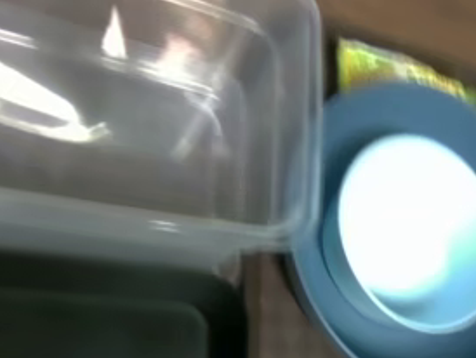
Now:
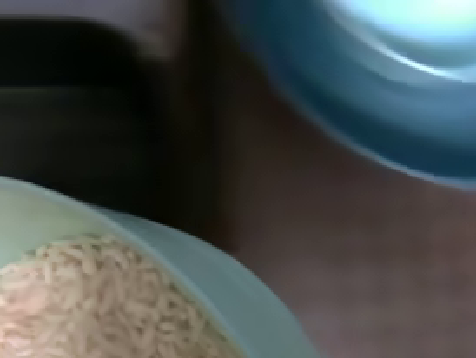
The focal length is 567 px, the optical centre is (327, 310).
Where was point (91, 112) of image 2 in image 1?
[179, 322]
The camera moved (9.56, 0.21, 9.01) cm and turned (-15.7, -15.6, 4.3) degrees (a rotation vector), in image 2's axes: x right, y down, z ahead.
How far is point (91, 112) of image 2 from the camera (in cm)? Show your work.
In image 1: (179, 322)
Lens distortion: small
Corrected for the turn = (179, 322) rotated by (15.7, 15.6, -4.3) degrees = (331, 170)
Shift in x = 331 - 91 = 240 px
Pixels from centre = 331 - 327 = 4 px
Depth = (focal length * move right - pixels from centre * move ahead) / shift = (567 * 9.56 - 4 * 9.01) / 240 = (5420.52 - 36.04) / 240 = 5384.48 / 240 = 22.4 cm
